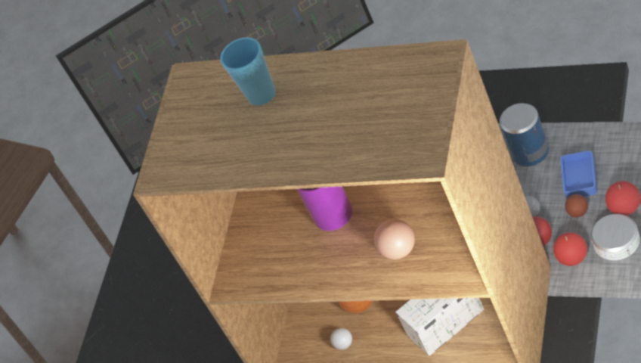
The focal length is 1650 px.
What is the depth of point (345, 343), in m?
3.018
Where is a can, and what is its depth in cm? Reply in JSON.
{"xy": [614, 237], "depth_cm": 297.2}
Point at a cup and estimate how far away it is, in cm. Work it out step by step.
Position in the image: (249, 69)
Edges: (232, 42), (272, 97)
Span in the image = √((272 - 232)² + (97 - 42)²) = 68 px
Real span ≈ 10.8 cm
Distance = focal length · real span / span in the image = 1650 · 10.8 / 68 = 262.1 cm
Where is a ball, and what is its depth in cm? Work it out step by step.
Position in the image: (394, 239)
Edges: (380, 253), (408, 225)
Span in the image = √((408 - 380)² + (253 - 225)²) = 40 px
Real span ≈ 6.6 cm
Distance = focal length · real span / span in the image = 1650 · 6.6 / 40 = 272.2 cm
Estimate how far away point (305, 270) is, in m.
2.784
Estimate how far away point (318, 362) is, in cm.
304.4
